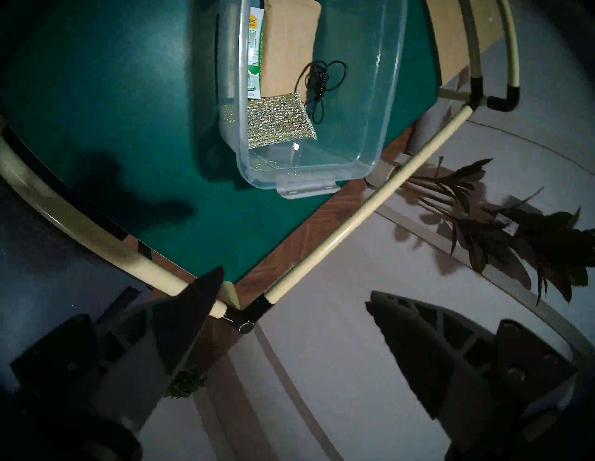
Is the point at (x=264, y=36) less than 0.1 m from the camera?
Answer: Nope.
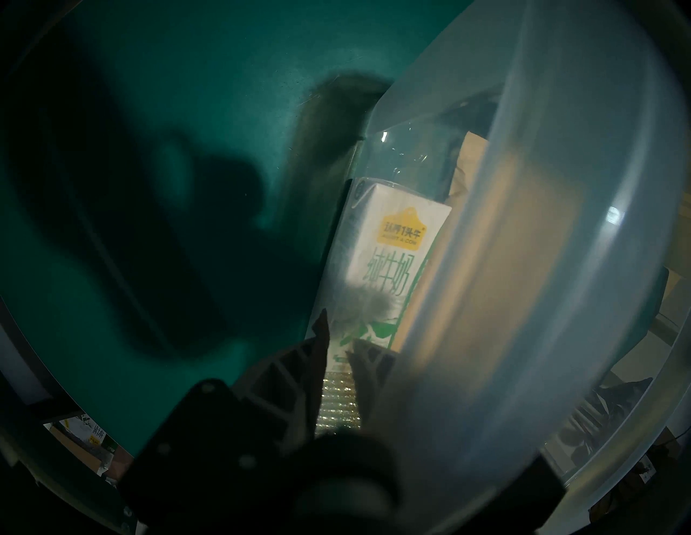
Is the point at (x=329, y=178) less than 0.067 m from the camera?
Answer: Nope.
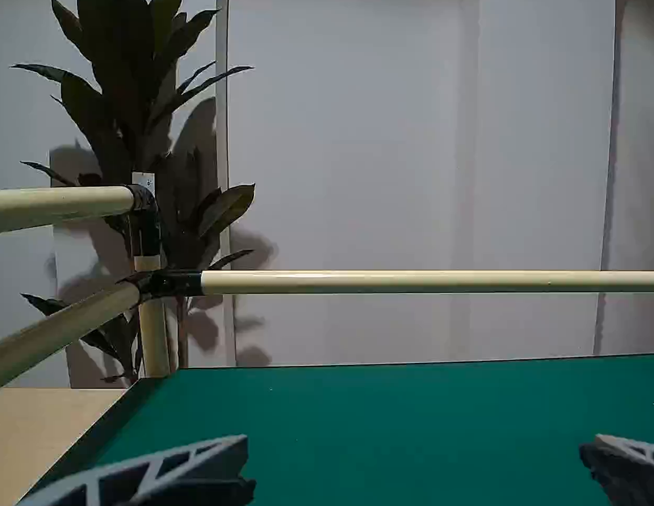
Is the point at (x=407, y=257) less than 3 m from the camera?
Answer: Yep.
